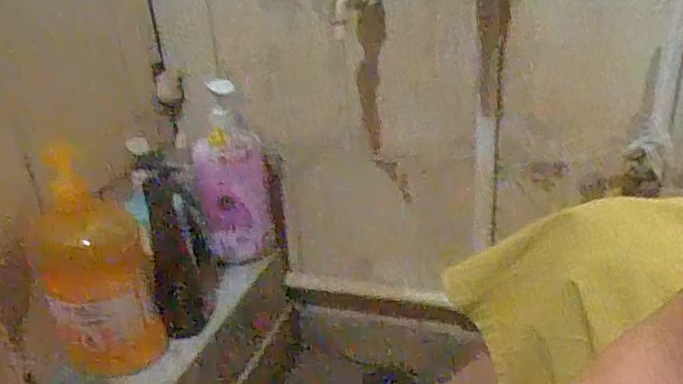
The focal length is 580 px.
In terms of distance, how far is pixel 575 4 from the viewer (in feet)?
2.13

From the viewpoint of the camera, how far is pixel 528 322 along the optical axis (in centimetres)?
57.0

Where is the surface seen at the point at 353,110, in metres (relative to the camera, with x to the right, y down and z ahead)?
(0.017, -0.116, 0.836)

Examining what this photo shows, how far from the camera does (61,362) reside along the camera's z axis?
66.3 cm

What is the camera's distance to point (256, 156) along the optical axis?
812mm

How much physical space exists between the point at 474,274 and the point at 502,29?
27.3 centimetres

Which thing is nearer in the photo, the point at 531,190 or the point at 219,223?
the point at 531,190

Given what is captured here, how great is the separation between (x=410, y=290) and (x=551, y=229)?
369mm

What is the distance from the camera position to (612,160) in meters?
0.72

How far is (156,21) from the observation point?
782mm

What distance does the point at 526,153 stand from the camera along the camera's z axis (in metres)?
0.73

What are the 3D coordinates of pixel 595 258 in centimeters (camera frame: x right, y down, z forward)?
(22.1, 5.8, 51.0)

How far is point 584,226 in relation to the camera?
51.7cm

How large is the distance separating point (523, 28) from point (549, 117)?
11.8 centimetres

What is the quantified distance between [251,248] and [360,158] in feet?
0.72

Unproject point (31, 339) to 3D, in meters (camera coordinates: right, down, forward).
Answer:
(-0.340, 0.162, 0.641)

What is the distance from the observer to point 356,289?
88.0 centimetres

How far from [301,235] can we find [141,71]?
13.44 inches

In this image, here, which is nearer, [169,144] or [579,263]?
[579,263]

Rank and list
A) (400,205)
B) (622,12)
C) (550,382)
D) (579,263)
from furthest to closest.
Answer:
1. (400,205)
2. (622,12)
3. (550,382)
4. (579,263)

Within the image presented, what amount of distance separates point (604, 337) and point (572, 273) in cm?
6.0

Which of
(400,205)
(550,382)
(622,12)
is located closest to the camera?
(550,382)
